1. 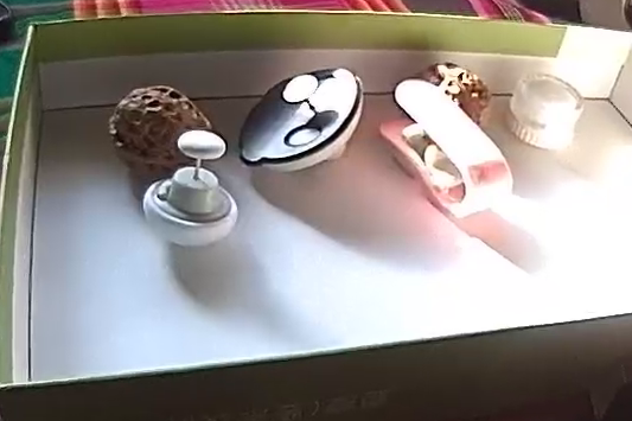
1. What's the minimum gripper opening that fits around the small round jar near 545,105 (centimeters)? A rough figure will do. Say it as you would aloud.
three centimetres
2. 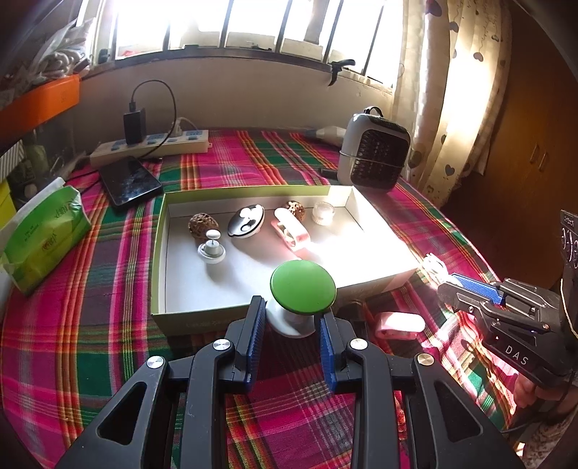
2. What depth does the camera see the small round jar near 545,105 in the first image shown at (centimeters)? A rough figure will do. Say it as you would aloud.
twenty-six centimetres
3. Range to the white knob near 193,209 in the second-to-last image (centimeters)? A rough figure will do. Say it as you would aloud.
nineteen centimetres
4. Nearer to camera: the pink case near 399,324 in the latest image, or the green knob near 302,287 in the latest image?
the green knob
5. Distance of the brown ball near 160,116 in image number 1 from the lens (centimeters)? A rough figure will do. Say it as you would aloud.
nineteen centimetres
